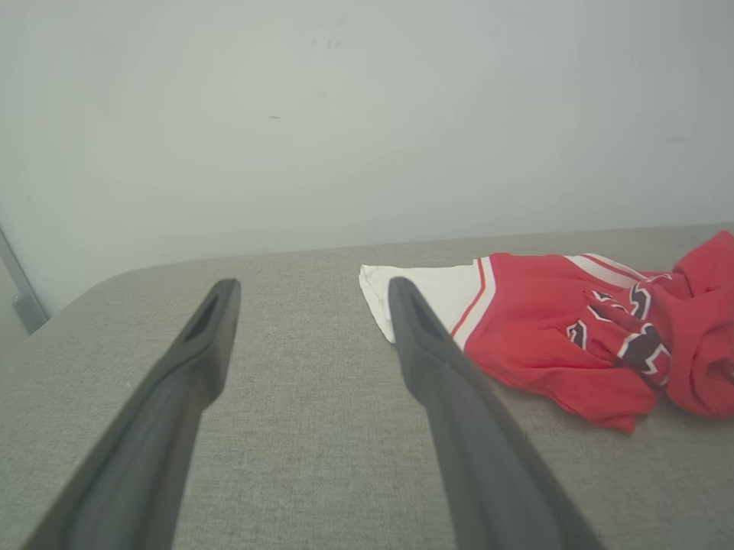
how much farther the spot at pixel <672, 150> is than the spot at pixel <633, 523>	44.8 centimetres
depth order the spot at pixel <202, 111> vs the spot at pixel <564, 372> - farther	The spot at pixel <202, 111>
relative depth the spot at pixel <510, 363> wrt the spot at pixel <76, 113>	-32.4 centimetres
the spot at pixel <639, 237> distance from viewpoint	46.4 centimetres
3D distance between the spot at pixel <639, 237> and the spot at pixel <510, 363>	32.7 centimetres
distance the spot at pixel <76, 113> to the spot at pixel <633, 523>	84.7 centimetres
